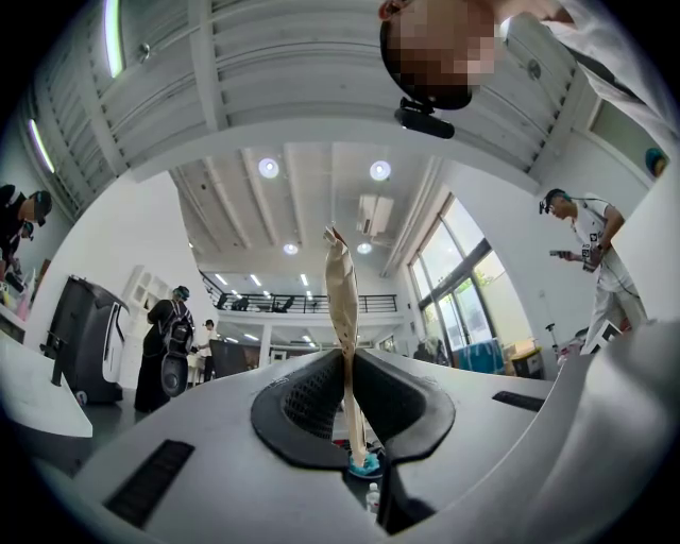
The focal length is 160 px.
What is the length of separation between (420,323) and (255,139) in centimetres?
560.9

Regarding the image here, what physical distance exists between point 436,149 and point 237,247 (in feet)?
25.397

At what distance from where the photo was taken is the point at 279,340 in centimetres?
581.7

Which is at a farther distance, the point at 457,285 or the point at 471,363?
the point at 457,285

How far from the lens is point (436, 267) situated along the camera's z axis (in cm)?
436.7

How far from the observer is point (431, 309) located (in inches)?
177.16

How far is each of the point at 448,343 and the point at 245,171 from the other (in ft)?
24.669

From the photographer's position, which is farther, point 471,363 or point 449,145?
point 471,363

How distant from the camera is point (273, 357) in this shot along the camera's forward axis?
3.301 m

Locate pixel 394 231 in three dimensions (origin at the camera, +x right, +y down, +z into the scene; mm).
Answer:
(1861, -1493, 5736)

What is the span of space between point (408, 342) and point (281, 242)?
6.254m

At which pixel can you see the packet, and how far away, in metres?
(340, 292), 0.095 metres

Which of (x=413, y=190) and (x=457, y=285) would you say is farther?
(x=413, y=190)

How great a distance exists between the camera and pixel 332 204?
196.88 inches

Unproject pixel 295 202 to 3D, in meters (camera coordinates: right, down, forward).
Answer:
(-1.564, -2.213, 4.814)

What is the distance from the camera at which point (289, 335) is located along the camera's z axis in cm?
599.7

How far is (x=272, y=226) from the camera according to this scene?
5.735 metres

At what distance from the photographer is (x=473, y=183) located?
2389mm
